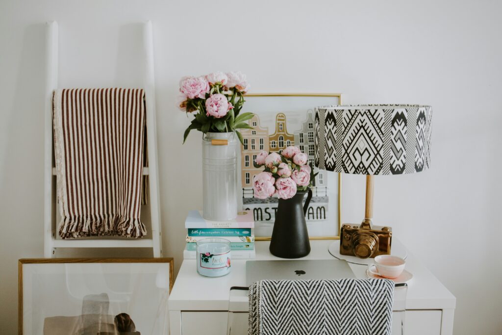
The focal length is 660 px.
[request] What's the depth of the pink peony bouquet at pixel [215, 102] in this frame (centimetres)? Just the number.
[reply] 189.3
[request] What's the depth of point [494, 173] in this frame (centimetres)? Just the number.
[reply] 220.3
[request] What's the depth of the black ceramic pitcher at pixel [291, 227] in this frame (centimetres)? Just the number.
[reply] 198.9
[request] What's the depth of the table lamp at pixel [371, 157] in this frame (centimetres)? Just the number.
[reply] 185.0
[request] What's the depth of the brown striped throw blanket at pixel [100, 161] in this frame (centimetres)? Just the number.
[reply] 210.3
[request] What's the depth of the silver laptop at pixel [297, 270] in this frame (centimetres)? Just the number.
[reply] 191.0
